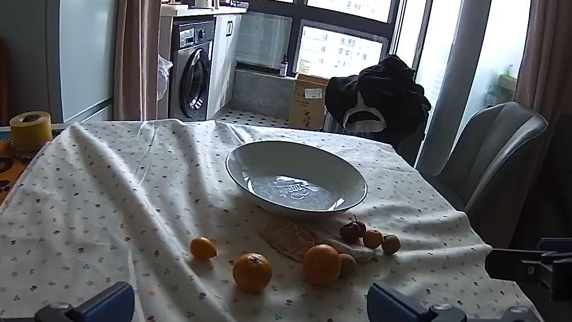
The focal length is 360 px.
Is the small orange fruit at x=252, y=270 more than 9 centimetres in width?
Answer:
Nope
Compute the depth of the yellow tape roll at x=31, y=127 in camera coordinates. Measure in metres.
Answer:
0.523 metres
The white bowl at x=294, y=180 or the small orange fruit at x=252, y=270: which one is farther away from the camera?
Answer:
The white bowl
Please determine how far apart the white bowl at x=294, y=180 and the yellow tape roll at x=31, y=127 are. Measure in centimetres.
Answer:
45.8 centimetres
